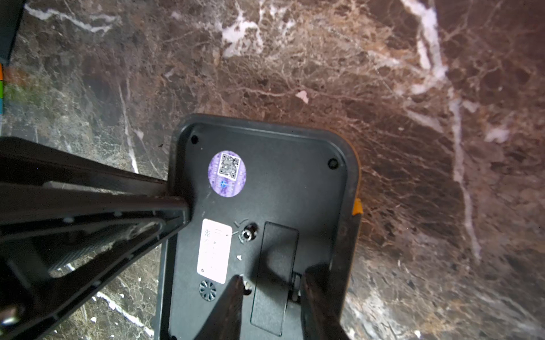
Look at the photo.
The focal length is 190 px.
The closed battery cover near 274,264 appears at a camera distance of 0.10 meters.
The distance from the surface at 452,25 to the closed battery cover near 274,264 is 0.15 meters.
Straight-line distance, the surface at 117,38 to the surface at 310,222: 0.22 meters.
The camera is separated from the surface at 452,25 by 0.10 meters.
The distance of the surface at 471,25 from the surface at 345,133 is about 0.08 meters.
